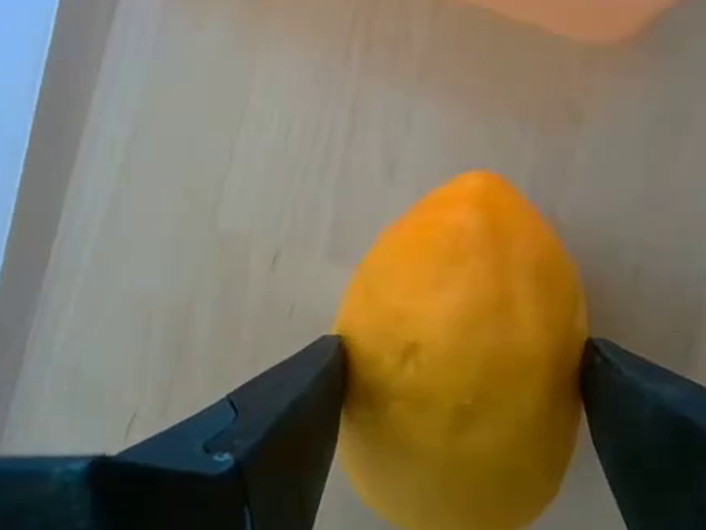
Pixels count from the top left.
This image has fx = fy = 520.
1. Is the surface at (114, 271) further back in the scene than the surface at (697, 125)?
yes
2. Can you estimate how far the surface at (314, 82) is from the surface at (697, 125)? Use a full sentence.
Taking depth into account, the surface at (697, 125) and the surface at (314, 82) are 9.8 centimetres apart.
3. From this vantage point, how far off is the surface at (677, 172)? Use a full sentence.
The distance from the camera to the surface at (677, 172) is 12.1 centimetres.
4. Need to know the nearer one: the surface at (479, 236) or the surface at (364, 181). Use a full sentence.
Between the surface at (479, 236) and the surface at (364, 181), the one closer to the camera is the surface at (479, 236).
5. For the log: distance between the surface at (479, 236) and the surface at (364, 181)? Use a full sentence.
The estimated distance from the surface at (364, 181) to the surface at (479, 236) is 4.6 centimetres.
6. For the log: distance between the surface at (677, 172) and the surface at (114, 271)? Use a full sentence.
The distance from the surface at (677, 172) to the surface at (114, 271) is 15.3 centimetres.
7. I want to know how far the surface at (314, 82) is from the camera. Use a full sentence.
The distance from the camera to the surface at (314, 82) is 13.9 centimetres.
